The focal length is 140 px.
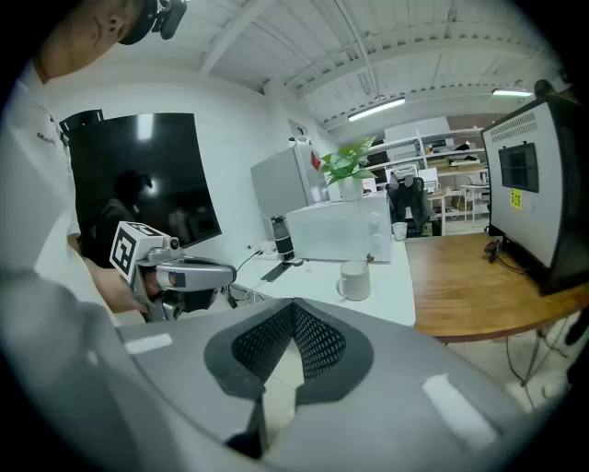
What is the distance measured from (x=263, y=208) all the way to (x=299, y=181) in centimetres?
47.8

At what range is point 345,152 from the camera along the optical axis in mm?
456

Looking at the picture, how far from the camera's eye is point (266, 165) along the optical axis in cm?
114.5

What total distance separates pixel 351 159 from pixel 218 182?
107.6 cm

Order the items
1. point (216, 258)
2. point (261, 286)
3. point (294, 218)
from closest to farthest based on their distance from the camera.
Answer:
point (261, 286) < point (294, 218) < point (216, 258)

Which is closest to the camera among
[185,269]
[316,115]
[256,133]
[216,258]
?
[185,269]

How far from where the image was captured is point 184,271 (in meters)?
0.149

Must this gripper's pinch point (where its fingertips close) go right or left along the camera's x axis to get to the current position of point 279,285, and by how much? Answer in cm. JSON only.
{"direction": "left", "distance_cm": 5.9}

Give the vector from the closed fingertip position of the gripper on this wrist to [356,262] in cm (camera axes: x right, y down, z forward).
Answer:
(19.2, 3.5, 28.8)

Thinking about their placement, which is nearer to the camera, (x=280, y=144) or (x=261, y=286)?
(x=261, y=286)

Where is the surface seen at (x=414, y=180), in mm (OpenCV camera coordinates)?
(1484, -657, 1354)

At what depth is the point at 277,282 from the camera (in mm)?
578

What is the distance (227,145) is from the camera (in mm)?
1099

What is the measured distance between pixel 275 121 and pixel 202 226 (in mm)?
1786

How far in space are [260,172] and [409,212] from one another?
1.937 metres

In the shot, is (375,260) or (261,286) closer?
(375,260)

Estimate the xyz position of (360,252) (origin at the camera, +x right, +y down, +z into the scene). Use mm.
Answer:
(260, 76, 522)

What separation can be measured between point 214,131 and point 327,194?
1.210m

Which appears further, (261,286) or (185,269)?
(261,286)

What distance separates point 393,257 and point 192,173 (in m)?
0.995

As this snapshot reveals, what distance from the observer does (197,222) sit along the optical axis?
0.591 metres

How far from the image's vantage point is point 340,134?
3.371 m

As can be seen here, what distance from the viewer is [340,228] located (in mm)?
541

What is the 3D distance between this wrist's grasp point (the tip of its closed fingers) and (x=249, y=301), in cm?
59.6

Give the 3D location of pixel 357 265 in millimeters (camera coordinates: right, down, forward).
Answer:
(179, 94, 374)

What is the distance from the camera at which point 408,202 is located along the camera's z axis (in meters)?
1.528

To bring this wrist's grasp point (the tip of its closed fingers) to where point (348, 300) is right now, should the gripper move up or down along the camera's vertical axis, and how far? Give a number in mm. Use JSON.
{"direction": "down", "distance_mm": 147}
